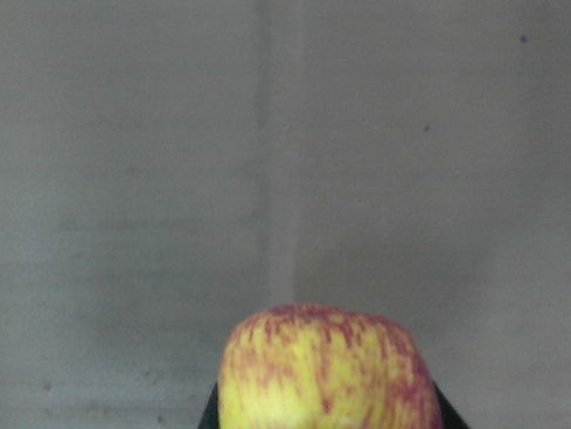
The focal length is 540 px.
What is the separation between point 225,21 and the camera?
0.699 ft

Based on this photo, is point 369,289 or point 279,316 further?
point 369,289

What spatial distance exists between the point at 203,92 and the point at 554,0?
14.3 centimetres

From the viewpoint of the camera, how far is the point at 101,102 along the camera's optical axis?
0.216 metres

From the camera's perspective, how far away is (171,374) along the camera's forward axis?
222mm

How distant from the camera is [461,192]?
21.6 cm

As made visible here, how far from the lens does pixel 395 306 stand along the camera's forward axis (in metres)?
0.219

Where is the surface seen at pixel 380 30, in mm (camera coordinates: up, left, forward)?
(72, -37, 212)

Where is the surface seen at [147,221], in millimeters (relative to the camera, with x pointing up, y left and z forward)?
(-3, 56, 219)

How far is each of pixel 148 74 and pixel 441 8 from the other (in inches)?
4.67

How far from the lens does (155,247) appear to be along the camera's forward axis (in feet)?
0.720

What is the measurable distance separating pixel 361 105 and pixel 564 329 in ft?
0.402

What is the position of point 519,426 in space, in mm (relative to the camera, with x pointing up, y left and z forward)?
(-87, -96, 222)

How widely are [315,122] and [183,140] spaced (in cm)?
5.3

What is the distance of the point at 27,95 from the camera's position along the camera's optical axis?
216mm

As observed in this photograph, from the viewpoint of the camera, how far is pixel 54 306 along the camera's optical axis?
0.726ft

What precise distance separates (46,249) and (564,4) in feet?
0.750

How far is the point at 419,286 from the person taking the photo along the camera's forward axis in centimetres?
21.9

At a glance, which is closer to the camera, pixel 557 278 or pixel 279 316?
pixel 279 316

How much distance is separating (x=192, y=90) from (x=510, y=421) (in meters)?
0.187

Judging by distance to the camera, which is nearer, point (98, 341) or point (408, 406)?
point (408, 406)
